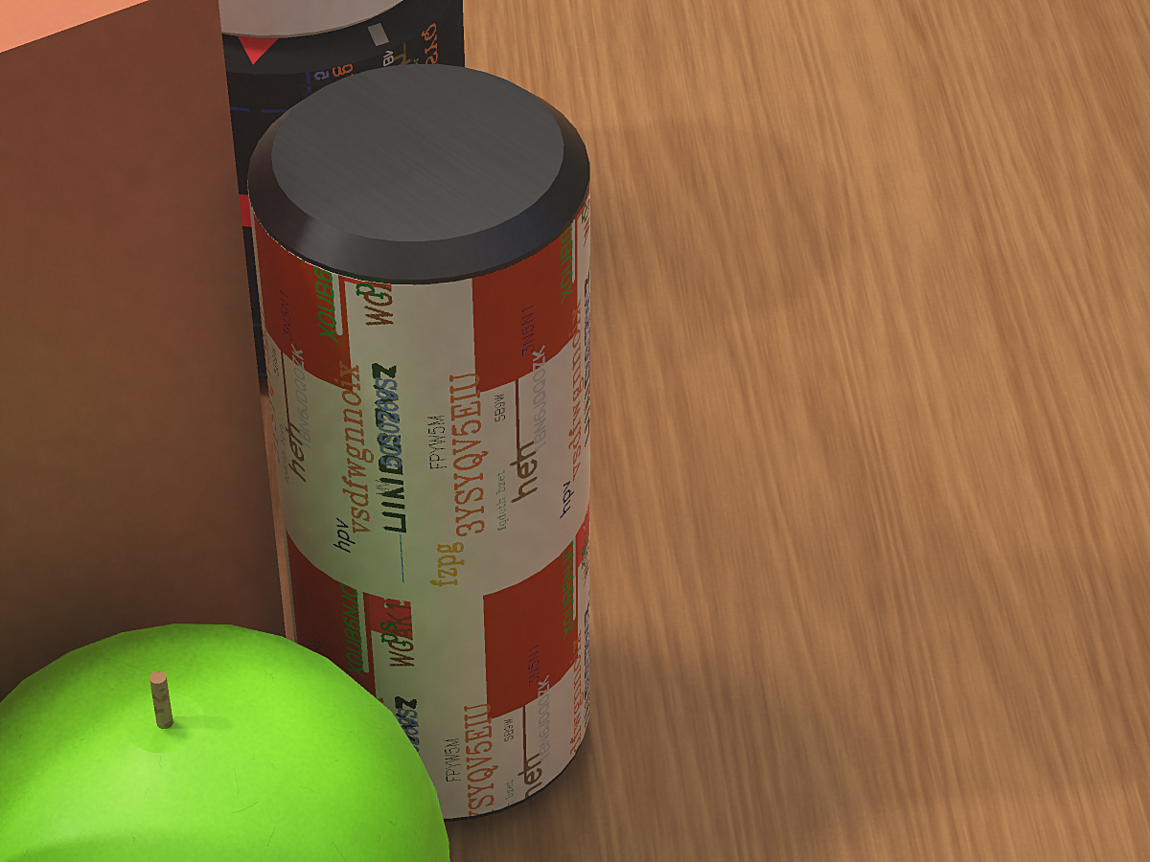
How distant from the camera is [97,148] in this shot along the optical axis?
1.337 ft

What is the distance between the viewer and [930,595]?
54.6cm

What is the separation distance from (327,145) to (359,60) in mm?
106

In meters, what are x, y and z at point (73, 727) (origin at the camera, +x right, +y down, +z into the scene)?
(-0.076, 0.045, 0.423)

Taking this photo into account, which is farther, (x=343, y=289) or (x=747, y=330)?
(x=747, y=330)

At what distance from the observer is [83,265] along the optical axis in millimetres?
419

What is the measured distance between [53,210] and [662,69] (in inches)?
11.31

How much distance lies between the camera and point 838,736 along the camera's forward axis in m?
0.520

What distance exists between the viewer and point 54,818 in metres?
0.413

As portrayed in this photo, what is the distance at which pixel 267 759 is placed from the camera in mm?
419

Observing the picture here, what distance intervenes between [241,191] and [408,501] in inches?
5.00

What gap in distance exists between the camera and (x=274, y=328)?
1.436 ft

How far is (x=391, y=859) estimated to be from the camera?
42.5 centimetres

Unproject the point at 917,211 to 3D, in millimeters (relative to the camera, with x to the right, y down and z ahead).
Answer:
(78, -50, 634)

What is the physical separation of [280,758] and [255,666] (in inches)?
0.77

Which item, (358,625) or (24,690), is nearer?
(24,690)

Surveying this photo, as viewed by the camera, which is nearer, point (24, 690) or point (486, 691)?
point (24, 690)

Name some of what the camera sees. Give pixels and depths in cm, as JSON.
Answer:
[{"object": "can", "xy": [436, 410], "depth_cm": 43.2}]
